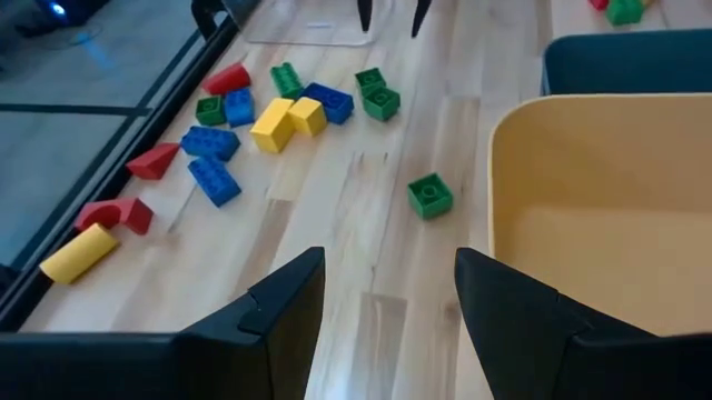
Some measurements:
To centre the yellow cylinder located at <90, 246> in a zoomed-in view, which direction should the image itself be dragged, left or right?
right
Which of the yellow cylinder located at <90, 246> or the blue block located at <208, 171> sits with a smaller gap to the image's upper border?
the blue block
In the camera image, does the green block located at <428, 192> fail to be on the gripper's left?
yes
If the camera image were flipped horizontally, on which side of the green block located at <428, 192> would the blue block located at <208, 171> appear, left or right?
right
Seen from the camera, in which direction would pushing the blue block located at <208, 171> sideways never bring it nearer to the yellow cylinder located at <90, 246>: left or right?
right
